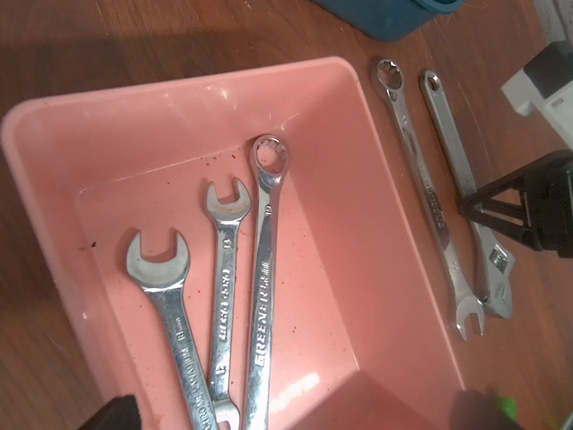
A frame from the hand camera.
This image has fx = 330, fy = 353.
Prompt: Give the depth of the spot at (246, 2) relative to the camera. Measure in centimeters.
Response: About 26.1 cm.

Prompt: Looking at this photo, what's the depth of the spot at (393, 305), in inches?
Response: About 8.4 in from the camera.

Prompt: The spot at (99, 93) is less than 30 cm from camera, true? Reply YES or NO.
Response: YES

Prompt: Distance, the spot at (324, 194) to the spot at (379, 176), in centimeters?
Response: 5.1 cm

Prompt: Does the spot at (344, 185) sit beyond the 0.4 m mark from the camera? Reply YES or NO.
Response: NO

